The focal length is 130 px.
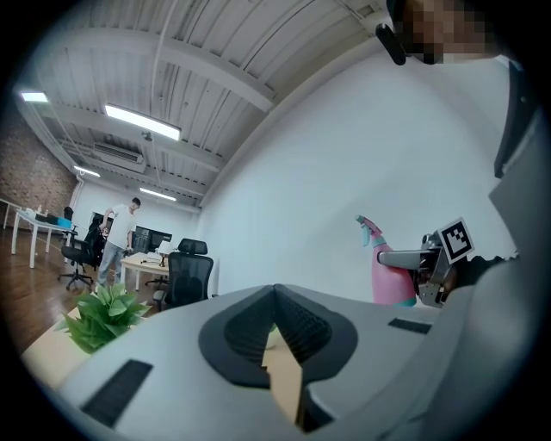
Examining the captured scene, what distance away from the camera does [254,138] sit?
2.26m

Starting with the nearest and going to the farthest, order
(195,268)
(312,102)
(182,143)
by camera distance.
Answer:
(312,102) → (195,268) → (182,143)

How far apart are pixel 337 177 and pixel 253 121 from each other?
2503mm

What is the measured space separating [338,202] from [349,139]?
0.47m

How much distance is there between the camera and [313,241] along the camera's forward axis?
2.461 ft

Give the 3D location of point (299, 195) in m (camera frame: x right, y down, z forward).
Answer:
(0.178, -0.189, 0.963)

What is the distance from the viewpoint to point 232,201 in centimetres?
223.9

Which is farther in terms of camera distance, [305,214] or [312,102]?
[312,102]

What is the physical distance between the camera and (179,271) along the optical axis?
4.832 ft

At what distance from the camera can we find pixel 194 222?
285.27 inches

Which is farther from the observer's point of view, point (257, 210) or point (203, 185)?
point (203, 185)

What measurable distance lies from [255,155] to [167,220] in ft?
23.97

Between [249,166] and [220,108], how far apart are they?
1605mm

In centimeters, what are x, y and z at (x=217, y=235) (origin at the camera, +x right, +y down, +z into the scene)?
(-116.1, 29.3, 245.0)

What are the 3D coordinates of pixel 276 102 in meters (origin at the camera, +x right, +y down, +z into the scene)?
(0.017, -1.844, 1.615)

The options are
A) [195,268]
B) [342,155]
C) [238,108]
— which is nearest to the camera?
[342,155]

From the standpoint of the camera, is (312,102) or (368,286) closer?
(368,286)

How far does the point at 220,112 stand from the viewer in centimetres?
217.9

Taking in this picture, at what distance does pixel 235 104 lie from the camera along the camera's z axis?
2.02 metres

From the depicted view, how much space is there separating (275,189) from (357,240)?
0.88 meters

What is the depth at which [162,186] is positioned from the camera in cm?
527.6

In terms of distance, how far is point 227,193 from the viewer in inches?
104.72

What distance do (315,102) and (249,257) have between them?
1851 mm
